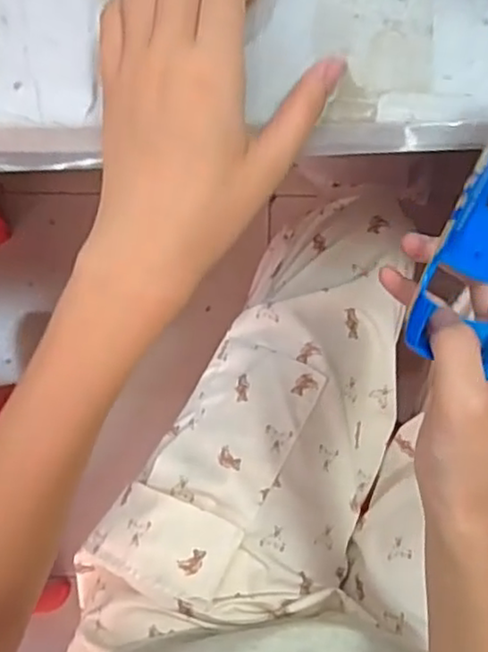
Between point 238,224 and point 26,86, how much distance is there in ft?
0.39

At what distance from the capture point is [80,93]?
31.6cm

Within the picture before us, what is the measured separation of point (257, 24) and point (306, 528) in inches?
13.47

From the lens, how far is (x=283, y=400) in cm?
49.7

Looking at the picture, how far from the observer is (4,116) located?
31.9 centimetres

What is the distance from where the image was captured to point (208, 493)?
48.3 cm

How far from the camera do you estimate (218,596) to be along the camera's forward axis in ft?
1.50

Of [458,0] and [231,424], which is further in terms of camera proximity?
[231,424]

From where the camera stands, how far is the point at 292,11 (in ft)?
1.00

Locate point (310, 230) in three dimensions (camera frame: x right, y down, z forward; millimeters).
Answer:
(58, -78, 558)

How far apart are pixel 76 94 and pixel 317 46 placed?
11.0cm

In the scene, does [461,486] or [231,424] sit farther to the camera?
[231,424]

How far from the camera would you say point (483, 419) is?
0.792ft

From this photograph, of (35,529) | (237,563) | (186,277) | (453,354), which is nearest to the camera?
(453,354)

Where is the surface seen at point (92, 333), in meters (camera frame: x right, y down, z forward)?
(-0.061, 0.004, 0.282)

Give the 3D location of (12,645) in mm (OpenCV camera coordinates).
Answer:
(-116, 163, 338)

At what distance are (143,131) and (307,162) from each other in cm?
68.3

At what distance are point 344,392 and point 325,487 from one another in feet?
0.25

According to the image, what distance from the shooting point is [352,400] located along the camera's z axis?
0.52 metres

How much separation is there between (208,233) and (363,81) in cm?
10.2

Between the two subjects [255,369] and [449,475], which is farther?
[255,369]

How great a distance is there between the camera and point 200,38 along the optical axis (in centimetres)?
26.4

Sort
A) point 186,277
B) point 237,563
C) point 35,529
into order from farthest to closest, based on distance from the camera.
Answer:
point 237,563 > point 35,529 > point 186,277
